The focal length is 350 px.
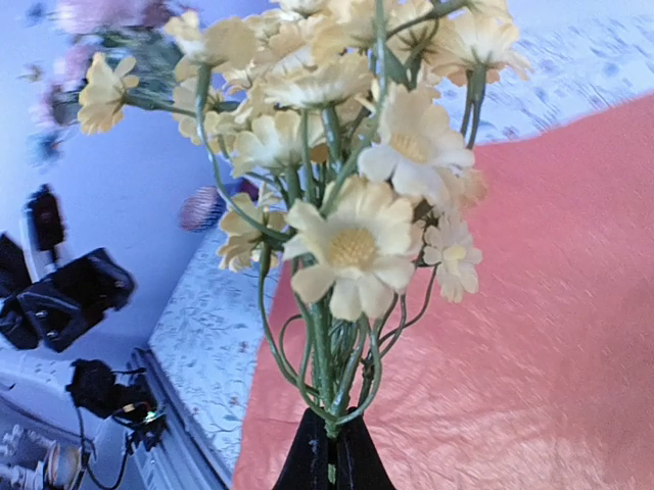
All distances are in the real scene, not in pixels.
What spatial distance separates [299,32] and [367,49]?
0.018 m

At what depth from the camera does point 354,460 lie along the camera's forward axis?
2.56 inches

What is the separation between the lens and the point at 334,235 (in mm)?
66

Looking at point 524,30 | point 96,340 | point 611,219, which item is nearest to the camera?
point 611,219

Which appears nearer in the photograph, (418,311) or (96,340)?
(418,311)

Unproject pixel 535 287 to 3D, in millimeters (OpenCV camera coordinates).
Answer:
(163, 35, 239)

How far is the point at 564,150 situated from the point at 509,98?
0.403 ft

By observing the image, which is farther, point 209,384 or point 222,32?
point 209,384

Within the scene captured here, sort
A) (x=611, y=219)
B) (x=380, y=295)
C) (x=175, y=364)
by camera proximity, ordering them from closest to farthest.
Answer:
(x=380, y=295) → (x=611, y=219) → (x=175, y=364)

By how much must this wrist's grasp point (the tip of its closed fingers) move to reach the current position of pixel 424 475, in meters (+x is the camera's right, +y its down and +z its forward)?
(0.071, 0.122, 0.122)

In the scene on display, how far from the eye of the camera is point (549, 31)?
14.54 inches

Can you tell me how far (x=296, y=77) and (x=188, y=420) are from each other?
0.515 meters

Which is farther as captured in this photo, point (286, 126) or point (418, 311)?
point (418, 311)

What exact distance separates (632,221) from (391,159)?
267mm

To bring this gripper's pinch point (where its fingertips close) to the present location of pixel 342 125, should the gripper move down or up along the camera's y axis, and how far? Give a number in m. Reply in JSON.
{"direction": "up", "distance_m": 0.079}

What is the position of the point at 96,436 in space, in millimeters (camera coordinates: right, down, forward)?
(-576, 479, 638)

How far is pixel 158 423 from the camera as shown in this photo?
471 millimetres

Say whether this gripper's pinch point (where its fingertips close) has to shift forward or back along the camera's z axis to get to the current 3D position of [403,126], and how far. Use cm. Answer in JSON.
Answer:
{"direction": "back", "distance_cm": 2.9}

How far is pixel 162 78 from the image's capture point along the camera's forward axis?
15.16 inches

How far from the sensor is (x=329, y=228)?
66 millimetres

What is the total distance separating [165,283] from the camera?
76.0 cm

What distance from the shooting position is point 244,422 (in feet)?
1.192

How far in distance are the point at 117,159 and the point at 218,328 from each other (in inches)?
17.98

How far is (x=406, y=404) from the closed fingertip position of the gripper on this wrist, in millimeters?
194

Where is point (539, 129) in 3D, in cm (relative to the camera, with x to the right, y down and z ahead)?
(22.4, -12.2, 31.1)

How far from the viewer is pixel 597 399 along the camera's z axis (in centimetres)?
16.3

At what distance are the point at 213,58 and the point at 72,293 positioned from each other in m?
0.308
